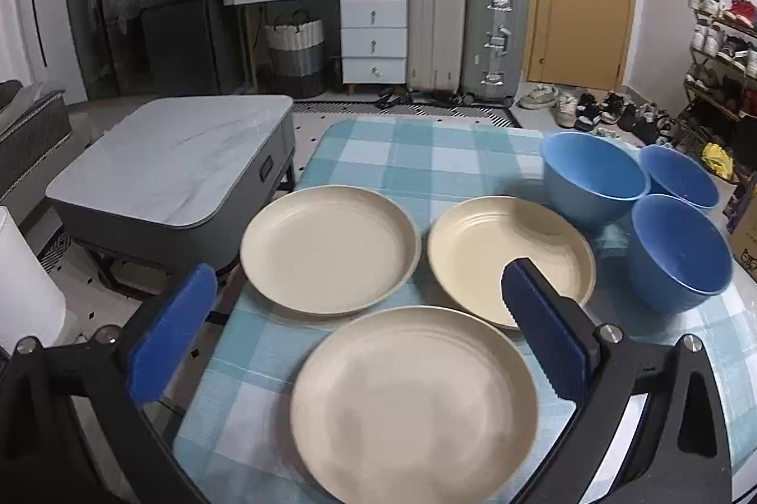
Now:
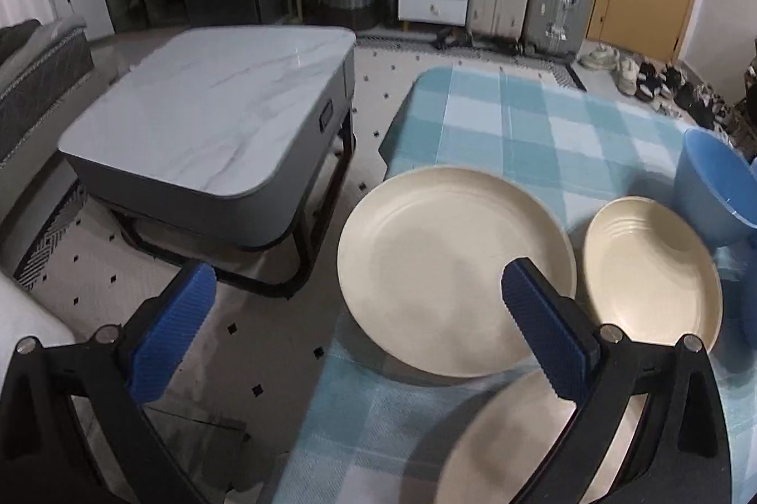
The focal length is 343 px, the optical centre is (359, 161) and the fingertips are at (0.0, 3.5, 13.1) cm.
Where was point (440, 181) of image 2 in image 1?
[321, 197]
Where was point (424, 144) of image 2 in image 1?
[319, 177]
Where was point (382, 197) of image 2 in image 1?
[275, 210]
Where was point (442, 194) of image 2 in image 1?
[324, 206]
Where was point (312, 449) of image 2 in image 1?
[217, 369]
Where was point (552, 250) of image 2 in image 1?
[406, 238]
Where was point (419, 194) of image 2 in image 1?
[304, 207]
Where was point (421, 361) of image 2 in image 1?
[296, 306]
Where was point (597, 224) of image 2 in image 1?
[449, 217]
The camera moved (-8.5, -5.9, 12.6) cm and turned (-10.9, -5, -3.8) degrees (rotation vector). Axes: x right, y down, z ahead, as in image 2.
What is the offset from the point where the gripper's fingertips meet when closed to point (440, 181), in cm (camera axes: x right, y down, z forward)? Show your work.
In image 1: (321, 197)
Lens distortion: small
Corrected for the turn = (321, 197) rotated by (10.9, 5, 3.8) degrees = (351, 130)
Shift in x = 351 - 440 = -89 px
Pixels from centre = 351 - 359 = -8 px
Depth = (focal length · move right - pixels from centre · move ahead) / shift = (343 · (-8.5) - (-8) · 12.6) / (-89) = (-2915.5 - (-100.8)) / (-89) = -2814.7 / (-89) = 31.6 cm
Right of the camera = (x - centre x) · depth / focal length = (440 - 359) · 31.6 / 343 = 7.5 cm
Down from the camera = (y - centre y) · depth / focal length = (181 - 161) · 31.6 / 343 = 1.8 cm
Offset = (right, down, depth) - fingertips = (7.5, 1.8, 31.6) - (0.0, 3.5, 13.1) = (7.5, -1.7, 18.5) cm
Between the fingers? no
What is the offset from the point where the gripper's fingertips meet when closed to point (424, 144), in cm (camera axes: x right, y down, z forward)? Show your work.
In image 1: (319, 177)
Lens distortion: small
Corrected for the turn = (319, 177) rotated by (10.9, 5, 3.8) degrees = (350, 110)
Shift in x = 350 - 424 = -74 px
Pixels from centre = 350 - 359 = -9 px
Depth = (focal length · move right - pixels from centre · move ahead) / shift = (343 · (-8.5) - (-9) · 12.6) / (-74) = (-2915.5 - (-113.4)) / (-74) = -2802.1 / (-74) = 37.9 cm
Right of the camera = (x - centre x) · depth / focal length = (424 - 359) · 37.9 / 343 = 7.2 cm
Down from the camera = (y - centre y) · depth / focal length = (144 - 161) · 37.9 / 343 = -1.9 cm
Offset = (right, down, depth) - fingertips = (7.2, -1.9, 37.9) - (0.0, 3.5, 13.1) = (7.2, -5.4, 24.8) cm
Between the fingers? no
